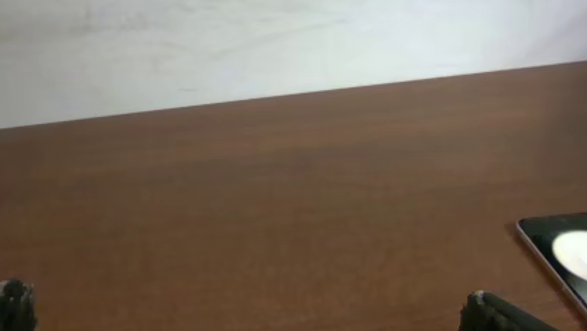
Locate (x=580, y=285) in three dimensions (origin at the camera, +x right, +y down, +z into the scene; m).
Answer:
(0.191, 0.080, 0.323)

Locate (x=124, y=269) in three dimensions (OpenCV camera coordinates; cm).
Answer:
(-13.4, 8.3, 35.5)

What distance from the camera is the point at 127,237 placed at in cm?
38.9

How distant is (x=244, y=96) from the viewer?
621 mm

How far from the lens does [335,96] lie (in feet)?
2.026

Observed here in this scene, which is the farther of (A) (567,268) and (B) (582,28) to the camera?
(B) (582,28)

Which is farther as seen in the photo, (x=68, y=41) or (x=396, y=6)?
(x=396, y=6)

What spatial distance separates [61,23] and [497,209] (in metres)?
0.520

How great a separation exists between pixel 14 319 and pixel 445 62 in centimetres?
63.9

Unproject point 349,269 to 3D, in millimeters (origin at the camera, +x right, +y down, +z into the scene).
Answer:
(41, 77, 348)

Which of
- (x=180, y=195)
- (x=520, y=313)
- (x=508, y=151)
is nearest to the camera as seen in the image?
(x=520, y=313)

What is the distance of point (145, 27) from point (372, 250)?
0.390 m

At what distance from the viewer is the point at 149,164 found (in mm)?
493

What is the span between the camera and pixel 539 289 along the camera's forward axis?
0.324m

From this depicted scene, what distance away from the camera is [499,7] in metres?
0.613

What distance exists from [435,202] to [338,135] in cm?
15.0

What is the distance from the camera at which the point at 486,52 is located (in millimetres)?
644

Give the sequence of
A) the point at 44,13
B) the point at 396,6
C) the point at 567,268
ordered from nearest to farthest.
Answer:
the point at 567,268 → the point at 44,13 → the point at 396,6

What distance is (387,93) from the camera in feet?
2.024

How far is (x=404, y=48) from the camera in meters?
0.621

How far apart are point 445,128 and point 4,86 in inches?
21.59

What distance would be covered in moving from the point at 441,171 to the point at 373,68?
226mm

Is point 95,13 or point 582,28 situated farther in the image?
point 582,28
